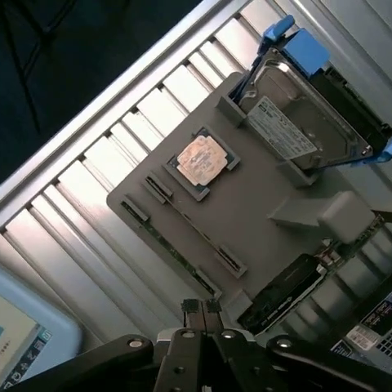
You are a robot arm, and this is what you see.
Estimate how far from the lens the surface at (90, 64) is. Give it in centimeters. Maybe 115.0 centimeters.
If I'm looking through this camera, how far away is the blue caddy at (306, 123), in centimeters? I'd estimate 24.7 centimeters.
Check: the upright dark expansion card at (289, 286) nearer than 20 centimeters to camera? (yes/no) no
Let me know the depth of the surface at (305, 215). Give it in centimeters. About 27.7 centimeters from the camera.
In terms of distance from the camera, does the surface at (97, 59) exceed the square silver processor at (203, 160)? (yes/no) yes
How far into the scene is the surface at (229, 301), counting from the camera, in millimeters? I'd say 352 millimeters.
